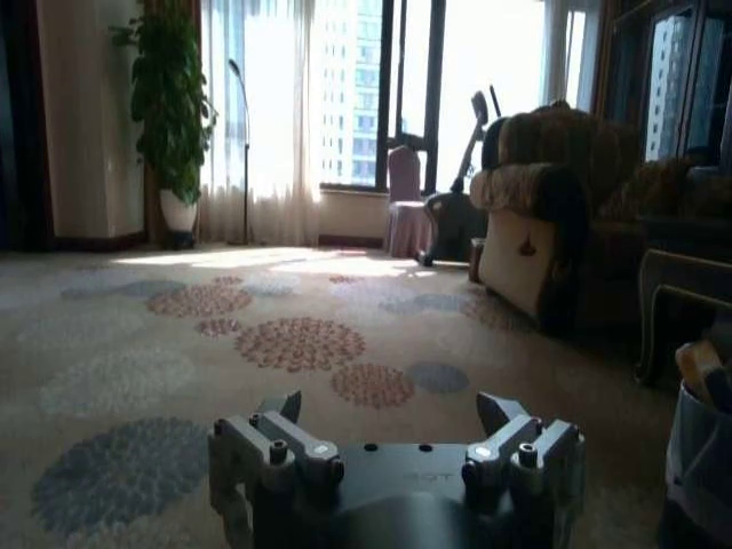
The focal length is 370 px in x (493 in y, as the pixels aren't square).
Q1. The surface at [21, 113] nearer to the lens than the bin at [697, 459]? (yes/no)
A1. no

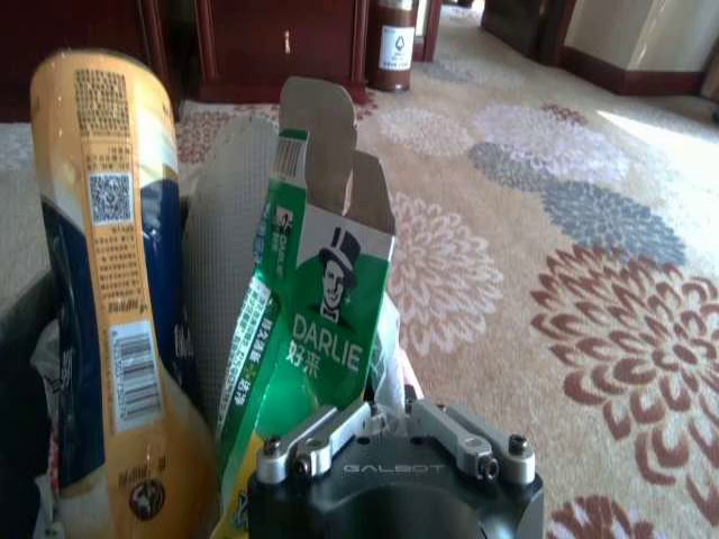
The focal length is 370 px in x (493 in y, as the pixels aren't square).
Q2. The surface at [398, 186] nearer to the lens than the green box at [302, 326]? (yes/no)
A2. no

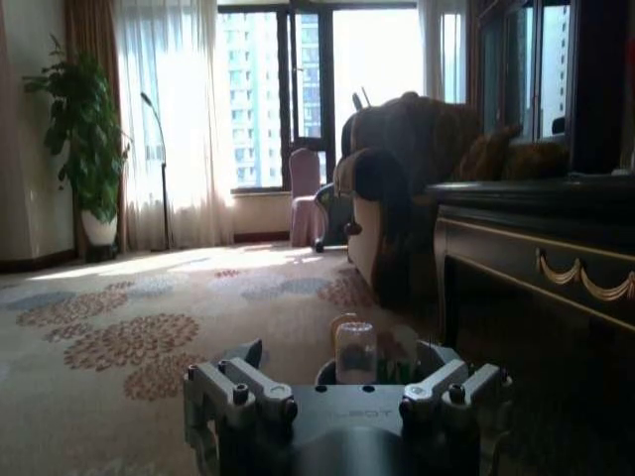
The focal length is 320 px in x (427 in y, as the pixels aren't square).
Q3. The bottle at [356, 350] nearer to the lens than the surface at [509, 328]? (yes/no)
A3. yes

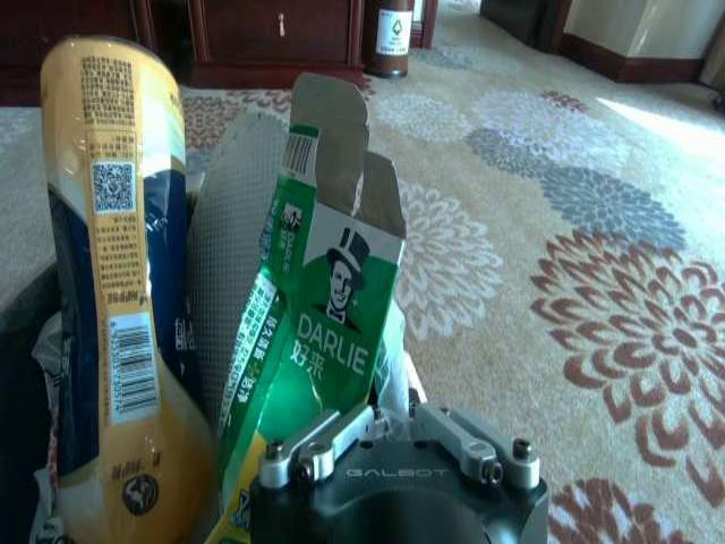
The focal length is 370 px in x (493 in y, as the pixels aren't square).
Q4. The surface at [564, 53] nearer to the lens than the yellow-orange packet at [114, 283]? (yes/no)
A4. no

